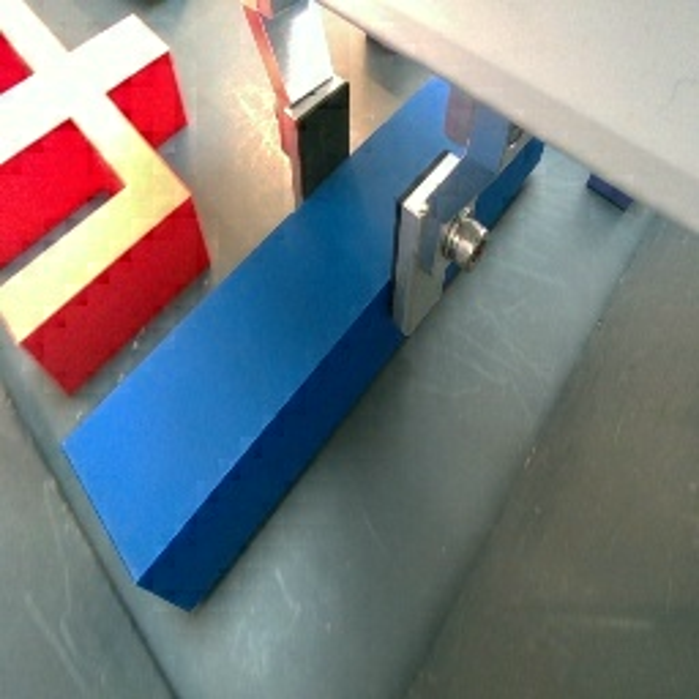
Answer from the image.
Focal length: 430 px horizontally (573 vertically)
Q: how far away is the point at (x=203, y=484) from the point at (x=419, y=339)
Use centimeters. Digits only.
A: 9.2
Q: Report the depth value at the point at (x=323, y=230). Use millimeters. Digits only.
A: 149
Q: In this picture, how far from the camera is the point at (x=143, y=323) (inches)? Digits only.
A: 6.6
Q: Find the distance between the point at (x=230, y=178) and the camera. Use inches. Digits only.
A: 7.9
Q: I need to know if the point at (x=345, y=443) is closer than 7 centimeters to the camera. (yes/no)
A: no
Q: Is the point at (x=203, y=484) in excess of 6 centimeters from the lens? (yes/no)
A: yes
